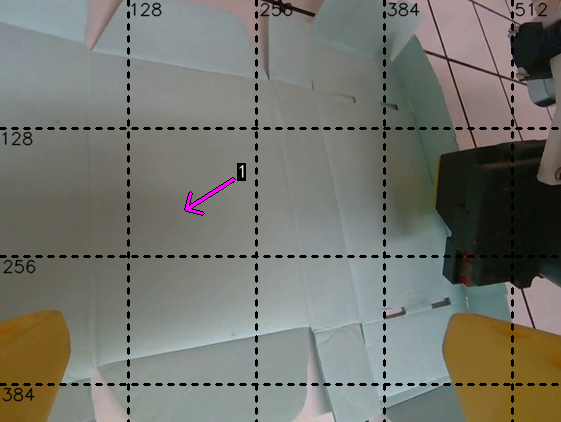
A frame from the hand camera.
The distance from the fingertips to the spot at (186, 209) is 98 millimetres.
